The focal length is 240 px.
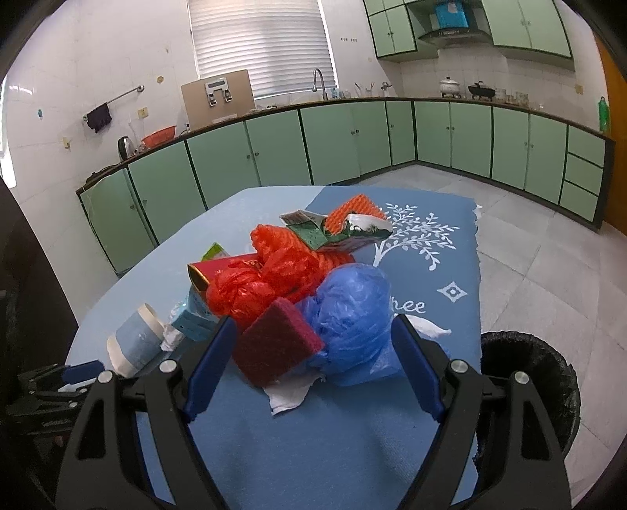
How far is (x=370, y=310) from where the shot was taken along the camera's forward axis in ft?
0.478

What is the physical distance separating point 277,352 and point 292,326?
27 mm

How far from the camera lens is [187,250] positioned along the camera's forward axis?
0.406 metres

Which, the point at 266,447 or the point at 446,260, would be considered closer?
the point at 266,447

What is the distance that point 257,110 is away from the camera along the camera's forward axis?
5.055 feet

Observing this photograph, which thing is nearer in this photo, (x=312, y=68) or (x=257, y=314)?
(x=257, y=314)

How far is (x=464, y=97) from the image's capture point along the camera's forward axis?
178.3 centimetres

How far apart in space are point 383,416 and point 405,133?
2591mm

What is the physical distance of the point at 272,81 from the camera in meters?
1.785

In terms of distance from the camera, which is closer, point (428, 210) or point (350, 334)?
point (350, 334)

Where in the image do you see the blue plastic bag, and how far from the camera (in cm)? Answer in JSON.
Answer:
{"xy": [353, 314], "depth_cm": 14.6}

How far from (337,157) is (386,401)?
1.984 metres

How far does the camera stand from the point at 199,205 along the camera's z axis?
1.507 meters

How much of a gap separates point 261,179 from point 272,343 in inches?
66.72

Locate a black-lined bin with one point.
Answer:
(537, 377)

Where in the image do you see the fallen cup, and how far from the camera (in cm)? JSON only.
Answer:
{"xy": [135, 339], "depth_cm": 18.1}

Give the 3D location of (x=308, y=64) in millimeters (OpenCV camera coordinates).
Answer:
(-64, -1922, 1841)

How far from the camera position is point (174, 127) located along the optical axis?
4.041 feet

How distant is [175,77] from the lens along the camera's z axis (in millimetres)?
1343

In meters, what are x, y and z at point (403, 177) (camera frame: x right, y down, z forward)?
(0.825, -0.731, 2.035)
